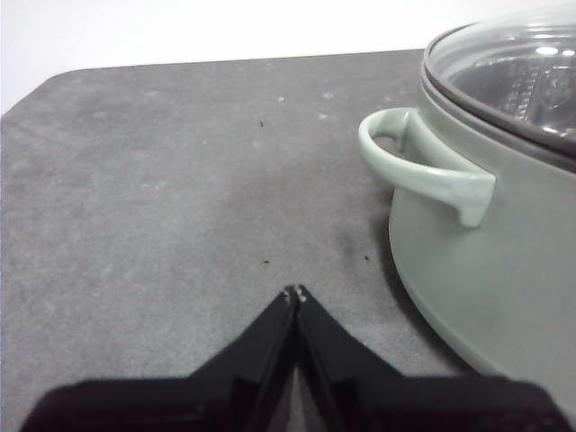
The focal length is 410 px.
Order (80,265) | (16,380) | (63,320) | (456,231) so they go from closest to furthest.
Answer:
1. (456,231)
2. (16,380)
3. (63,320)
4. (80,265)

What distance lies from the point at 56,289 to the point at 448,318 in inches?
10.11

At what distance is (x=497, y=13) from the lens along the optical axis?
28.87 inches

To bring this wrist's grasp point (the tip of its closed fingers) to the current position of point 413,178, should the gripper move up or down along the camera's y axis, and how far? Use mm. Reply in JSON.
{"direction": "up", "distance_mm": 42}

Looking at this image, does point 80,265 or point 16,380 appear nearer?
point 16,380

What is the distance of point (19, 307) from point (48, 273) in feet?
0.106

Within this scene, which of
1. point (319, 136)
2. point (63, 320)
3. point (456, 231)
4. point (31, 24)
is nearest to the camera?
point (456, 231)

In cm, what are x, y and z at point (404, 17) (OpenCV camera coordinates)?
(19.2, -34.9, 71.9)

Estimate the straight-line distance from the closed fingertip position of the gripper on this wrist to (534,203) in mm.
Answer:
92

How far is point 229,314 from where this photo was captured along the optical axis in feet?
0.866

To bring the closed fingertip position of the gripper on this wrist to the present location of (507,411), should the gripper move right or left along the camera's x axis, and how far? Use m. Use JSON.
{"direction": "right", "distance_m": 0.027}

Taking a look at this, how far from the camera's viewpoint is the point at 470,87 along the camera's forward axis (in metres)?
0.259

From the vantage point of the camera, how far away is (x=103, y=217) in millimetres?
354

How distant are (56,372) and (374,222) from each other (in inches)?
9.48

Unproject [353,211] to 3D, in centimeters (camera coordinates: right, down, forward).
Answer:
(5.0, -0.5, 34.9)

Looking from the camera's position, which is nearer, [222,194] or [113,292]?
[113,292]

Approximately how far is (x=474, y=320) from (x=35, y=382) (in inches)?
9.36

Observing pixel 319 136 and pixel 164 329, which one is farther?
pixel 319 136

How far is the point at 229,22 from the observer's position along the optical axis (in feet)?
2.283

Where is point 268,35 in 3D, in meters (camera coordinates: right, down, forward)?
(-0.045, -0.315, 0.713)

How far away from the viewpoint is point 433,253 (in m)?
0.205

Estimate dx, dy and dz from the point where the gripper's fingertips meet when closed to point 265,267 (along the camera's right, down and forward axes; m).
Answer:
(-0.021, 0.010, 0.164)

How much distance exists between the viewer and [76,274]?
0.977 ft

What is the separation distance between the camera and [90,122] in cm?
52.0

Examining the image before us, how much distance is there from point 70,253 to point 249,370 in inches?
11.34

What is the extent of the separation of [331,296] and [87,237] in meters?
0.204

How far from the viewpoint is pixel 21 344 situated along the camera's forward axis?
0.252m
